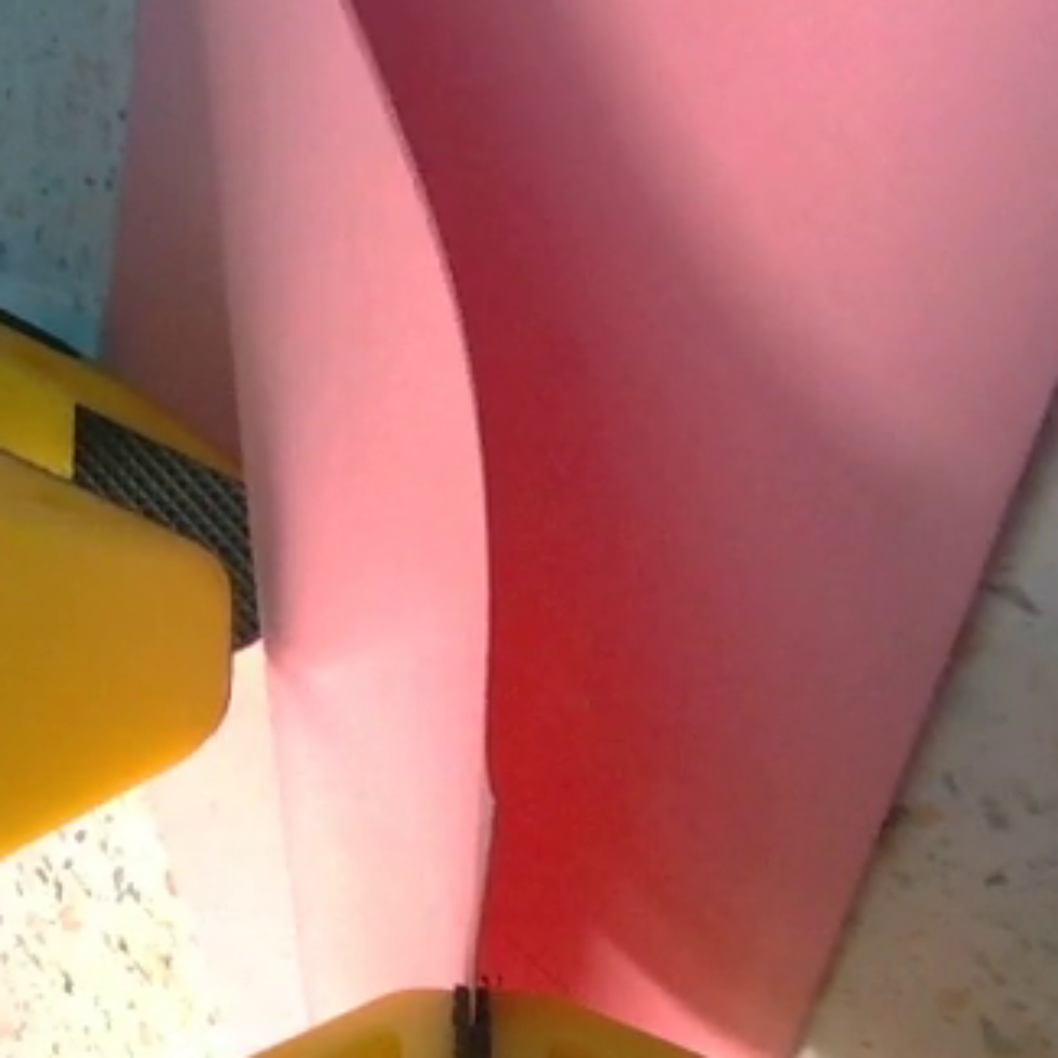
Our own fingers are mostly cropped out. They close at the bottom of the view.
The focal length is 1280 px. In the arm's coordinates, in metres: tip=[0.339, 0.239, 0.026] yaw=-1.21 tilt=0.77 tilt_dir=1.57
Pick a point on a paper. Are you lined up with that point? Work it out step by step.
Paper: at (717, 122)
Where the gripper would land if it went straight down: (624, 962)
Gap right in the image ≈ 0.009 m
Gap up in the image ≈ 0.066 m
Image right, in the arm's axes = (cos(yaw), sin(yaw)) = (cos(-1.21), sin(-1.21)) = (0.353, -0.936)
Image up, in the arm's axes = (-sin(yaw), cos(yaw)) = (0.936, 0.353)
Move = gap right · image right + gap up · image up = 0.009 · (0.353, -0.936) + 0.066 · (0.936, 0.353) = (0.065, 0.015) m
Target = tip + move = (0.339, 0.239) + (0.065, 0.015) = (0.404, 0.254) m
Distance to move = √(0.065² + 0.015²) = 0.067 m
Lined up (within 0.02 m)? 0.067 ≥ 0.02, so no
